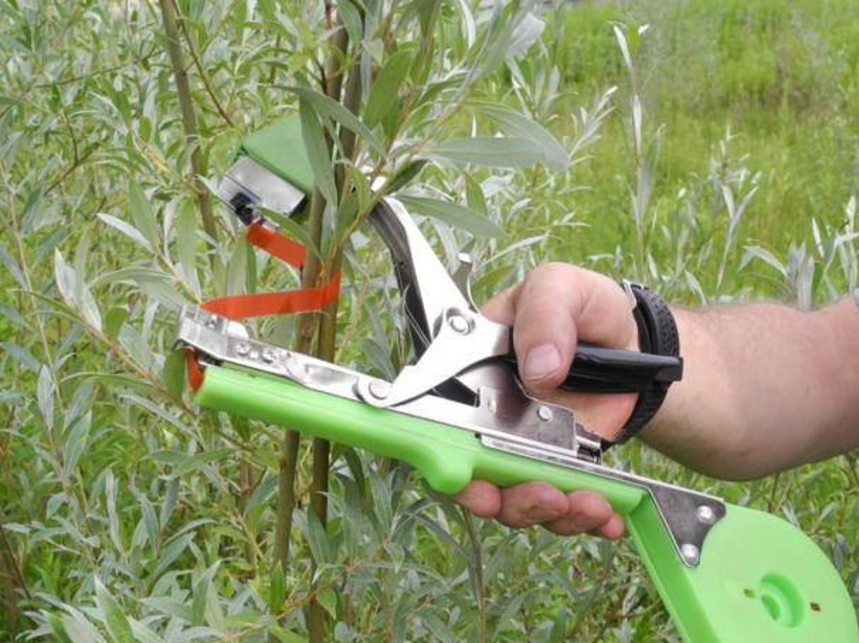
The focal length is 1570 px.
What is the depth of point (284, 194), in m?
0.582
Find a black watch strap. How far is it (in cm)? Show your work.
Location: (649, 343)
Edge pixels: (635, 434), (655, 293)
Apparent span = sqrt((655 - 635)**2 + (434 - 293)**2) = 142 px
Real span ~ 6.6 cm
Distance from the camera = focal length * real span / apparent span = 1570 * 6.6 / 142 = 73.0 cm
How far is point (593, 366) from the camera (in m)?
0.674
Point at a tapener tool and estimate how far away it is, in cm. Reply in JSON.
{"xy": [528, 438], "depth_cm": 62.2}
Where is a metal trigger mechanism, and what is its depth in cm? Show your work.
Location: (452, 363)
Edge pixels: (219, 193), (725, 507)
Apparent span = sqrt((725 - 219)**2 + (507 - 193)**2) = 596 px
Real span ~ 23.1 cm
Distance from the camera = focal length * real span / apparent span = 1570 * 23.1 / 596 = 60.9 cm
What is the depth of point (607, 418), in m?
0.733
